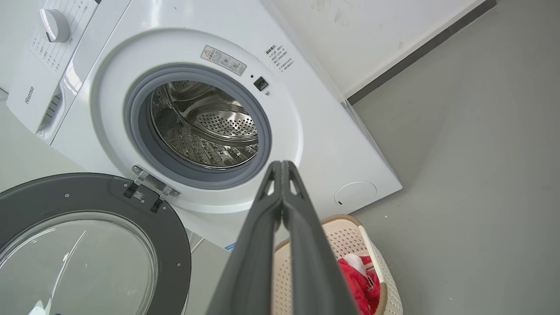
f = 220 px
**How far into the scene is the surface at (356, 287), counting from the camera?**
approximately 43.1 cm

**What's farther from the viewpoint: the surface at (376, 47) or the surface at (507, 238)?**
the surface at (376, 47)

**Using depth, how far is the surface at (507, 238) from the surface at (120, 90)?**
approximately 83.1 cm

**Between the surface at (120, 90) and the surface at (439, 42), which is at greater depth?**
the surface at (439, 42)

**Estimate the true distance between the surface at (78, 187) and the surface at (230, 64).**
approximately 43.3 cm

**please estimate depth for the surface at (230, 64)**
approximately 41.4 cm

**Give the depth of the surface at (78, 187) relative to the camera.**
approximately 46.8 cm

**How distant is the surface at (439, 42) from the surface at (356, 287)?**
approximately 99.8 cm

